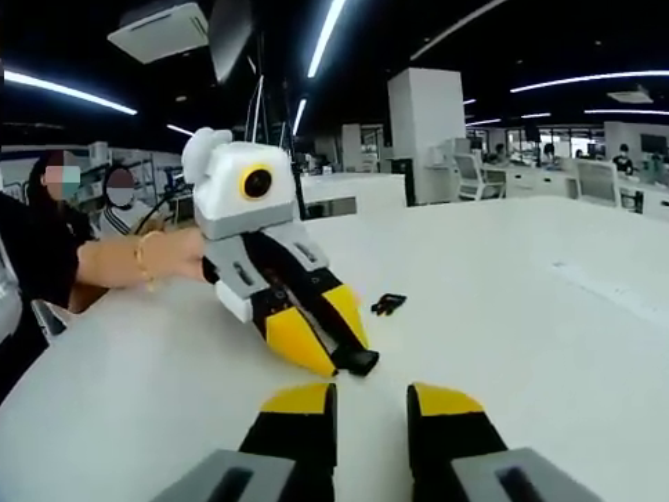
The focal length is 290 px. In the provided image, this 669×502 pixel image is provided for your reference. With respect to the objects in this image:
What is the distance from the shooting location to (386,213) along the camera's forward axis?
64.5 centimetres

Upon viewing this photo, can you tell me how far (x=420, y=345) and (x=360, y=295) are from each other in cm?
9.4

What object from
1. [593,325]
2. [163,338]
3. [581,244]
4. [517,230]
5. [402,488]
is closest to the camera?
[402,488]

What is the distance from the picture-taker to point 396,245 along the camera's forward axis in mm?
399

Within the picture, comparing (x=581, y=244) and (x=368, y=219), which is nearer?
(x=581, y=244)

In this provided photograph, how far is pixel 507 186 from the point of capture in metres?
2.657

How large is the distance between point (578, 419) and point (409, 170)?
510.5 centimetres

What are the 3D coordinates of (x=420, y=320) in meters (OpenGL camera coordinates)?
(0.064, -0.052, -0.207)

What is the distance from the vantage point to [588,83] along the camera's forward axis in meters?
3.032

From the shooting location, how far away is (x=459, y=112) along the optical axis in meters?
4.475

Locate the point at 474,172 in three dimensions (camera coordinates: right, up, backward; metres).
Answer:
(1.632, 0.953, -3.077)

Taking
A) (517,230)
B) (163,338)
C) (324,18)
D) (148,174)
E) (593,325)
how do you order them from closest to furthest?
(593,325) < (163,338) < (517,230) < (324,18) < (148,174)

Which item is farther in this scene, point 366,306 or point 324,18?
point 324,18

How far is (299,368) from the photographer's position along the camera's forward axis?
0.563ft

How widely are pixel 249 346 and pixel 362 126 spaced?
6.116 m

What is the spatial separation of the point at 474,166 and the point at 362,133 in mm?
3222

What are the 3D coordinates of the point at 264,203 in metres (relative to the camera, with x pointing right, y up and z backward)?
(-0.053, 0.035, -0.214)

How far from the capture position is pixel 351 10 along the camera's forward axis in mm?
2650

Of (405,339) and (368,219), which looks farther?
(368,219)

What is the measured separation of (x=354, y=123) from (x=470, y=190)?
337.2 cm

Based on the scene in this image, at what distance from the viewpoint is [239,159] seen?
18.6 centimetres

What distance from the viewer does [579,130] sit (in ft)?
12.214

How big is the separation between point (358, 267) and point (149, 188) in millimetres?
5878
